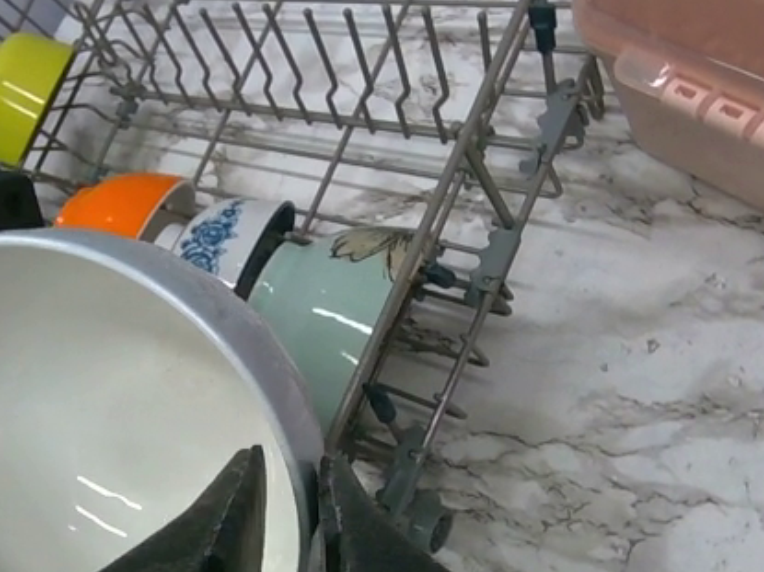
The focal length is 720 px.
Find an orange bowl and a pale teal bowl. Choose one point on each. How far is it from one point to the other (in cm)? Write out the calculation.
Orange bowl: at (135, 205), depth ~ 39.8 cm
Pale teal bowl: at (319, 293), depth ~ 30.8 cm
Offset across the image ~ 11.8 cm
Depth offset = 39.8 - 30.8 = 9.0 cm
Distance = sqrt(offset across the image**2 + depth offset**2) = sqrt(11.8**2 + 9.0**2) = 14.8 cm
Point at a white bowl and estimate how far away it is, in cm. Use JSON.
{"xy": [45, 390], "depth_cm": 18.5}
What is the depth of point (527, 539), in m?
0.368
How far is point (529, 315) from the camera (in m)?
0.404
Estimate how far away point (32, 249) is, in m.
0.145
